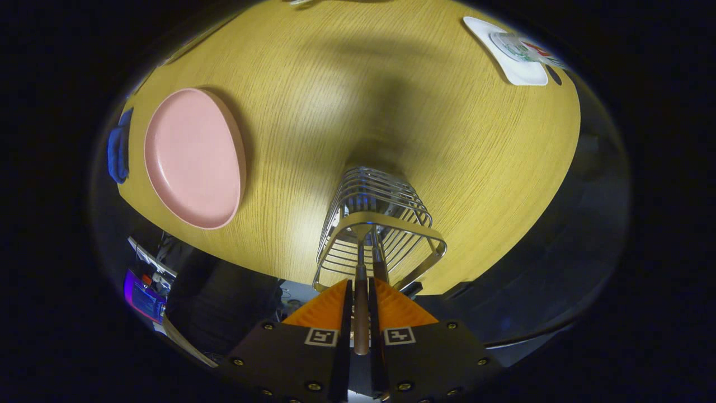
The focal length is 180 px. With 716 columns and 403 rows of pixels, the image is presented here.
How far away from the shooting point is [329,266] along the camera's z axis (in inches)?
11.04

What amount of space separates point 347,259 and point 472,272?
0.916ft

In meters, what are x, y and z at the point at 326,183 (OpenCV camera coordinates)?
(-0.038, -0.030, 0.189)

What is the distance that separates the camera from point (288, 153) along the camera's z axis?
0.549 ft

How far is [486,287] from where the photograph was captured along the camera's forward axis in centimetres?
32.6

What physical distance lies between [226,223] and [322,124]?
0.171 meters

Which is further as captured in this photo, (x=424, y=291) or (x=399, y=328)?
(x=424, y=291)

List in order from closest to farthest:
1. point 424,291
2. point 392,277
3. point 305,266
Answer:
point 305,266
point 392,277
point 424,291

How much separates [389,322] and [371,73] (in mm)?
212

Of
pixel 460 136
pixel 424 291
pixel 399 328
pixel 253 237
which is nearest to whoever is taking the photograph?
pixel 399 328

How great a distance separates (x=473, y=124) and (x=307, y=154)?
17.7 cm

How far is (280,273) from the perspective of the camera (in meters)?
0.299

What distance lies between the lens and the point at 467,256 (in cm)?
28.0

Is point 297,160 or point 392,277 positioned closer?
point 297,160

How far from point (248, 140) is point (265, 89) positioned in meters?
0.065

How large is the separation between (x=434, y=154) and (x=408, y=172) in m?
0.036

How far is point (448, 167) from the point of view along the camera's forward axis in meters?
0.178

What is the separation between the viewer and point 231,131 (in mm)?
119

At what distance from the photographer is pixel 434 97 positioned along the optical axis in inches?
5.28

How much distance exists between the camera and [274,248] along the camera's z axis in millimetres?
253

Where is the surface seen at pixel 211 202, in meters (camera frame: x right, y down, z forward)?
(-0.208, -0.010, 0.190)

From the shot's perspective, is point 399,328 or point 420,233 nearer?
point 399,328

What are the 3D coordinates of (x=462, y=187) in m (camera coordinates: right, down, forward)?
(0.120, -0.030, 0.194)
